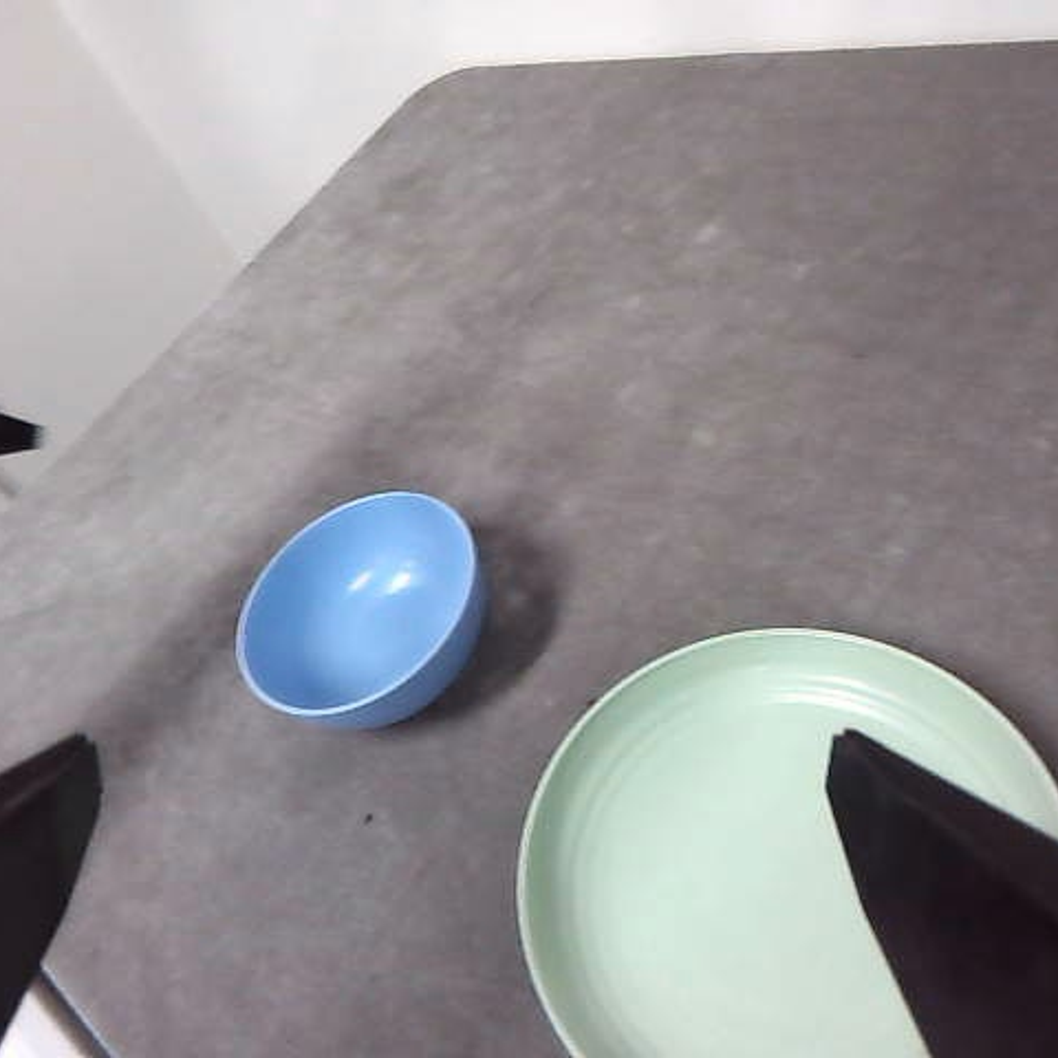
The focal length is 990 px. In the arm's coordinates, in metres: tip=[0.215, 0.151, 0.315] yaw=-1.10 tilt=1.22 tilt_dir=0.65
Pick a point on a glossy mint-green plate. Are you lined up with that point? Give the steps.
Glossy mint-green plate: at (693, 924)
Where the gripper would land if lowered straight down: below the picture
Error right in the picture ≈ -0.036 m
Error up in the picture ≈ 0.103 m
Picture right, in the arm's axes = (cos(yaw), sin(yaw)) = (cos(-1.10), sin(-1.10)) = (0.454, -0.891)
Picture up, in the arm's axes = (-sin(yaw), cos(yaw)) = (0.891, 0.454)
Move = error right * picture right + error up * picture up = -0.036 * (0.454, -0.891) + 0.103 * (0.891, 0.454) = (0.075, 0.079) m
Goal = tip + move = (0.215, 0.151) + (0.075, 0.079) = (0.290, 0.230) m
Length of the move = sqrt(0.075^2 + 0.079^2) = 0.109 m
Lined up (within 0.02 m)? 0.109 >= 0.02, so no
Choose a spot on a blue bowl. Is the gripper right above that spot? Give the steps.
Blue bowl: at (360, 618)
Where the gripper would land if lowered straight down: below the picture
Error right in the picture ≈ -0.186 m
Error up in the picture ≈ 0.293 m
Picture right, in the arm's axes = (cos(yaw), sin(yaw)) = (cos(-1.10), sin(-1.10)) = (0.454, -0.891)
Picture up, in the arm's axes = (-sin(yaw), cos(yaw)) = (0.891, 0.454)
Move = error right * picture right + error up * picture up = -0.186 * (0.454, -0.891) + 0.293 * (0.891, 0.454) = (0.177, 0.299) m
Goal = tip + move = (0.215, 0.151) + (0.177, 0.299) = (0.392, 0.450) m
Length of the move = sqrt(0.177^2 + 0.299^2) = 0.347 m
Lined up (within 0.02 m)? 0.347 >= 0.02, so no
